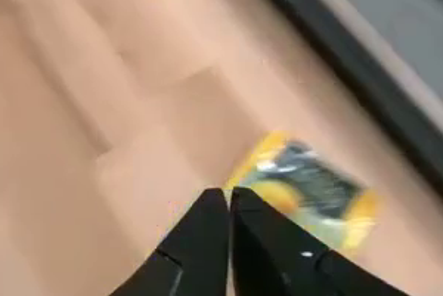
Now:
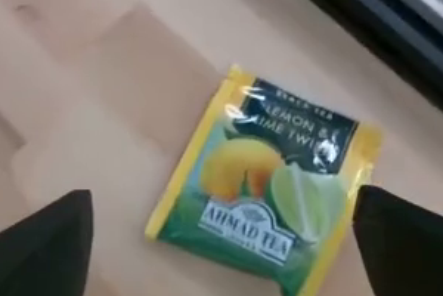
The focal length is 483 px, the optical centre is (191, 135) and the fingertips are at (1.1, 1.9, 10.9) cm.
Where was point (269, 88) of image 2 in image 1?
[298, 151]
